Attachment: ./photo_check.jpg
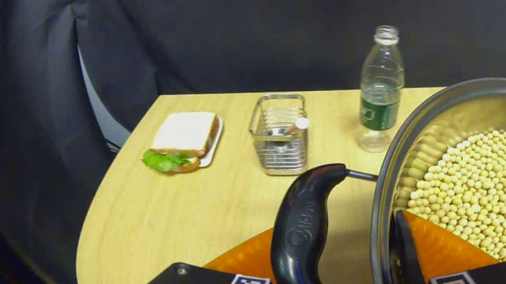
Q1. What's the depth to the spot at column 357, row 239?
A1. It's about 11.5 inches away.

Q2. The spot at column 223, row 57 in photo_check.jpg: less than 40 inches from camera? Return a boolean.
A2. true

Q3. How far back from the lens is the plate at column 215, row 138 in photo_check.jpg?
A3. It's about 19.1 inches away.

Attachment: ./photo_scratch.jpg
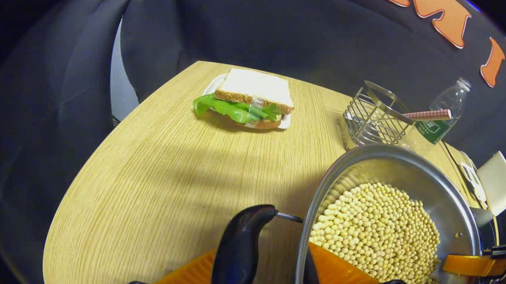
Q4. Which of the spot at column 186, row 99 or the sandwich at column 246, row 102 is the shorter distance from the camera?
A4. The sandwich at column 246, row 102 sits closer.

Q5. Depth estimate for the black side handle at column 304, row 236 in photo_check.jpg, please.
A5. About 4.1 inches.

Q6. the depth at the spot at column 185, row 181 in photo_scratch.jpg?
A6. It's about 6.9 inches away.

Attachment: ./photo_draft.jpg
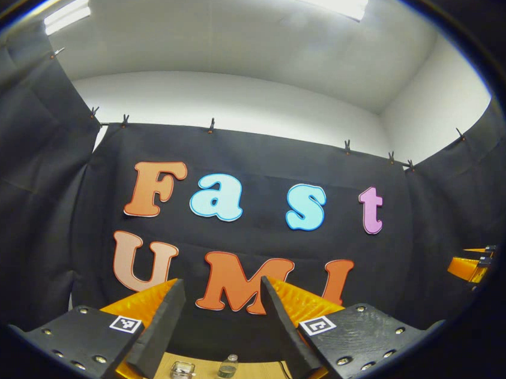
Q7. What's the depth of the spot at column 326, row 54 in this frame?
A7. Estimated at 48.3 inches.

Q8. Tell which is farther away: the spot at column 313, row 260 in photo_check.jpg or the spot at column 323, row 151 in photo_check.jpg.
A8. The spot at column 323, row 151 in photo_check.jpg is further away.

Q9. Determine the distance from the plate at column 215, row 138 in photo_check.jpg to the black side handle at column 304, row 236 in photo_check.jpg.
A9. That's roughly 15.6 inches.

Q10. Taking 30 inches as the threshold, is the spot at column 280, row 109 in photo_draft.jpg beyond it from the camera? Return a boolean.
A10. true

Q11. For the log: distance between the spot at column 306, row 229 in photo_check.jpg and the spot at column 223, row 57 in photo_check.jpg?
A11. They're about 24.0 inches apart.

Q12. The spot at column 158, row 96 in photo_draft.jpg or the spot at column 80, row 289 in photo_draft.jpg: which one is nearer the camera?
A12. The spot at column 80, row 289 in photo_draft.jpg is in front.

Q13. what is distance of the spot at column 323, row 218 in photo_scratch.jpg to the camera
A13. Its depth is about 6.4 inches.

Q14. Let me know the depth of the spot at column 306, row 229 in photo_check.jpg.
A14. The spot at column 306, row 229 in photo_check.jpg sits about 4.1 inches away.

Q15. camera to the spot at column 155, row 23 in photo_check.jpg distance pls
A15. The spot at column 155, row 23 in photo_check.jpg sits about 24.0 inches away.

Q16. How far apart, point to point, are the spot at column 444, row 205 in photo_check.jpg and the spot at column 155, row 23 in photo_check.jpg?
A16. ~29.1 inches

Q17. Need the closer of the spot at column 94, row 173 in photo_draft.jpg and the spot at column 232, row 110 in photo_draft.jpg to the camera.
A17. I'd say the spot at column 94, row 173 in photo_draft.jpg.

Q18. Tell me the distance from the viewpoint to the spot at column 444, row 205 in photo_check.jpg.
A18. I'd estimate 5.6 inches.

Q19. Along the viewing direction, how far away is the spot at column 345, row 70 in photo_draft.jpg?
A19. I'd say 53.4 inches.

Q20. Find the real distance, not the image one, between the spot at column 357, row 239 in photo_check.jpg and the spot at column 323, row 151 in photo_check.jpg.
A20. That's roughly 7.2 inches.

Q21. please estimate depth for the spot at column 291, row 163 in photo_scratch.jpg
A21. Maybe 8.7 inches.

